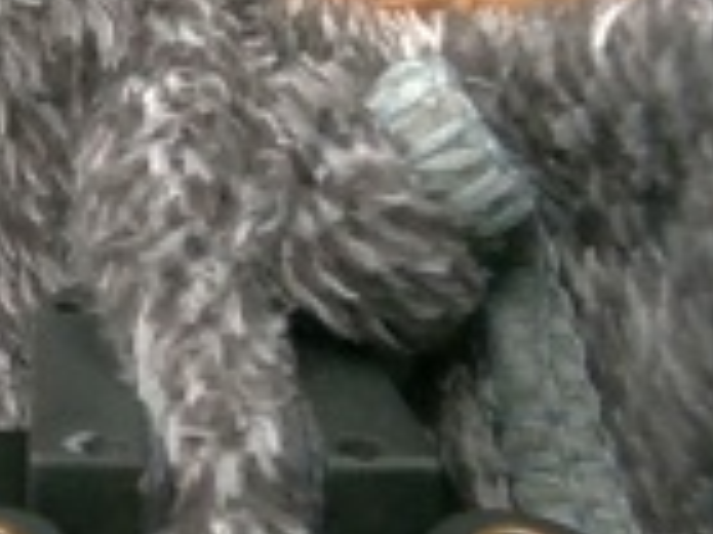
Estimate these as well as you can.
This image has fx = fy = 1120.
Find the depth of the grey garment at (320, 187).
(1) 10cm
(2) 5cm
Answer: 1
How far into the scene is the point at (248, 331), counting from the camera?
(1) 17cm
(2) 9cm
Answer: 2
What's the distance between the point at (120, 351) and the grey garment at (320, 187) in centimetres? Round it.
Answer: 2cm
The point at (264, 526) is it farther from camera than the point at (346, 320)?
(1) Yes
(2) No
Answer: 2
